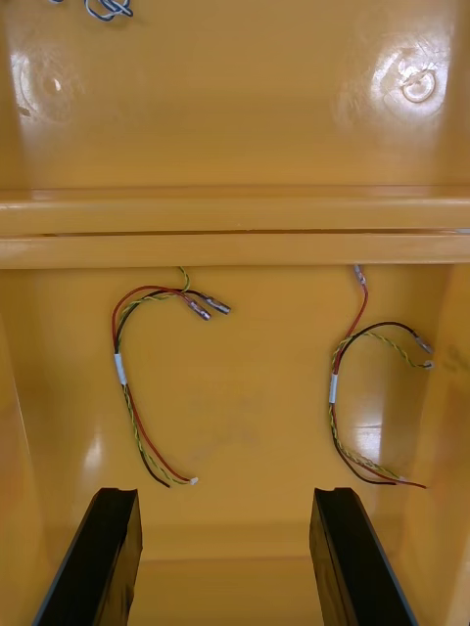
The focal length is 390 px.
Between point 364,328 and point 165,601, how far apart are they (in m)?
0.263

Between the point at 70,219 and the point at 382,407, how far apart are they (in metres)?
0.247

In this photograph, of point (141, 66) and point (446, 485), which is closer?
point (141, 66)

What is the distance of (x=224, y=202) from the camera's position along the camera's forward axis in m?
0.178

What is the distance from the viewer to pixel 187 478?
0.303 meters

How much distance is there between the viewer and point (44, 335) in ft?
0.858

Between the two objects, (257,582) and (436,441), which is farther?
(257,582)

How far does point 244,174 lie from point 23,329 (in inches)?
7.00

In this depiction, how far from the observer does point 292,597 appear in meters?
0.305

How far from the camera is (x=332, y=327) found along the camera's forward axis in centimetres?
26.7

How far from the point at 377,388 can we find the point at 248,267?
0.133 m

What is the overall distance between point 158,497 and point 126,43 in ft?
1.022

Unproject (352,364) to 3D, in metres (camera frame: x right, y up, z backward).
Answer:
(0.090, -0.037, -0.276)

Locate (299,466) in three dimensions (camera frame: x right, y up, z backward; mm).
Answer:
(57, -121, -302)

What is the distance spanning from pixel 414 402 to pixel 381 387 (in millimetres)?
30

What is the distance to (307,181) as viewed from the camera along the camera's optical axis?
23.6cm

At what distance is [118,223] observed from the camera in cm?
17.9

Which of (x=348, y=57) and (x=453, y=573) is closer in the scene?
(x=348, y=57)

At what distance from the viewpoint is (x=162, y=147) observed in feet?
0.744

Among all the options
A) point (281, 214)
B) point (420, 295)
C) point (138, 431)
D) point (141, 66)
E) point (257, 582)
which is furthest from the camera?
point (257, 582)

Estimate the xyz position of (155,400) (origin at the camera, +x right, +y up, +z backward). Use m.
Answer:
(-0.052, -0.064, -0.280)

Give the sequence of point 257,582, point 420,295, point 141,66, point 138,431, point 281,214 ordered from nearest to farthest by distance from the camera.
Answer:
point 281,214 → point 141,66 → point 420,295 → point 138,431 → point 257,582

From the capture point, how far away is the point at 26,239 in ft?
0.588
